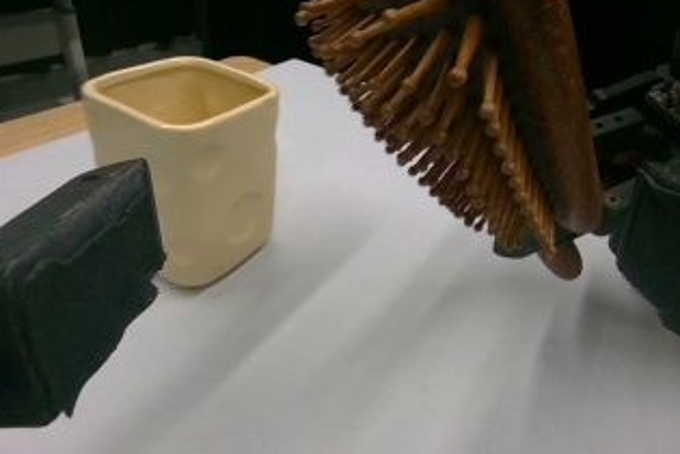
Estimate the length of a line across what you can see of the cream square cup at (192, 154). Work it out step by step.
Physical span ≈ 13.5 cm
Opposite edges: (171, 60), (221, 277)
Span in the image = √((221 − 171)² + (277 − 60)²) = 223 px
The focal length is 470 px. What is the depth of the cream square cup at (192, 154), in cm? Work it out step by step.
Distance from the camera = focal length × physical span / span in the image = 470 × 13.5 / 223 = 28.5 cm
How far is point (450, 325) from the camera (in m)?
0.284
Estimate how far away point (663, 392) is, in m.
0.262
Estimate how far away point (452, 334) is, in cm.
27.9
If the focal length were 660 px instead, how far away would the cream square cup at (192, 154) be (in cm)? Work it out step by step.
Distance from the camera = focal length × physical span / span in the image = 660 × 13.5 / 223 = 40.0 cm
